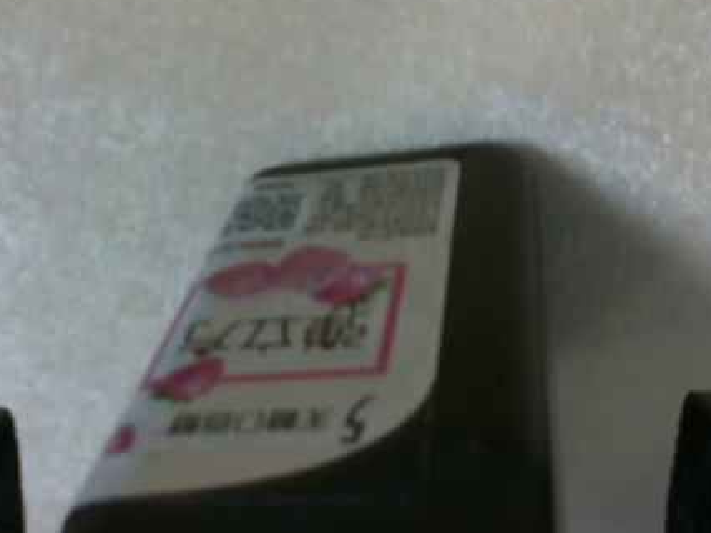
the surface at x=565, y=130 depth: 0.13 m
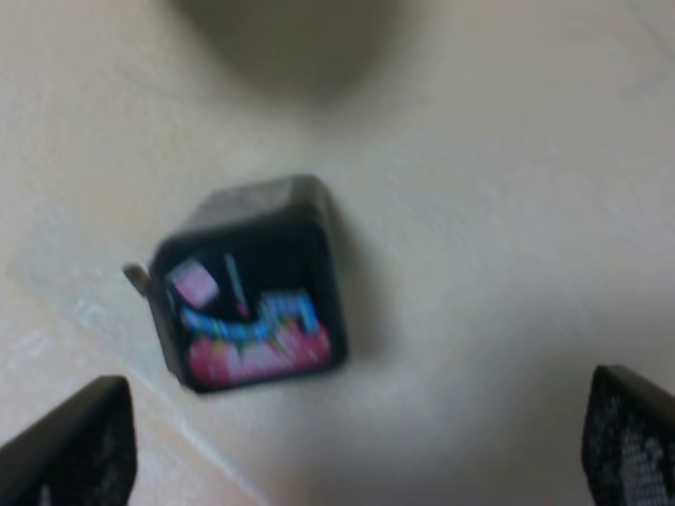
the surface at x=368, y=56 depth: 0.21 m
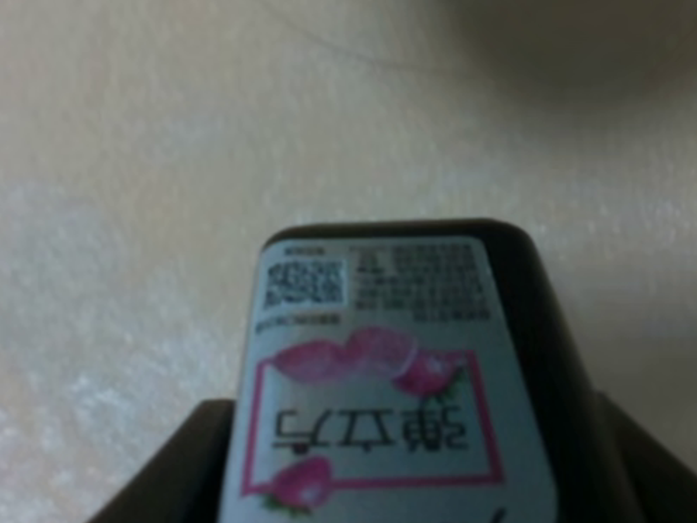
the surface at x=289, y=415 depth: 0.08 m
